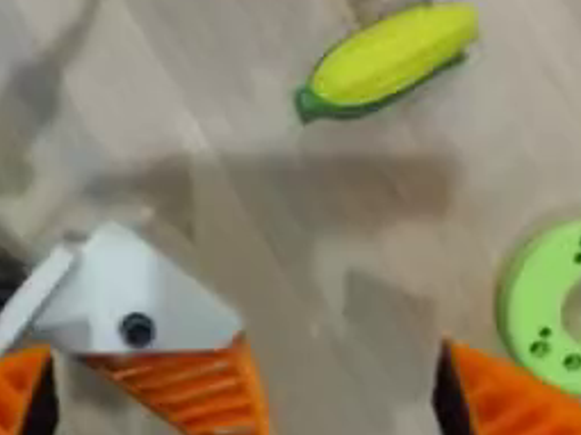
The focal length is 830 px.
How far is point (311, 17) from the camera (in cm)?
40.2
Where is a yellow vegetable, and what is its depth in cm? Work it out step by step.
Pixel: (390, 55)
Edge pixels: (297, 109), (475, 8)
Size in pixels = sqrt((475 - 297)**2 + (109 - 8)**2) = 205 px
True size ~ 9.4 cm
Distance = focal length * true size / size in pixels = 830 * 9.4 / 205 = 38.1 cm
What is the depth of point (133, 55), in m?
0.404
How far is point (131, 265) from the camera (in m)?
0.244
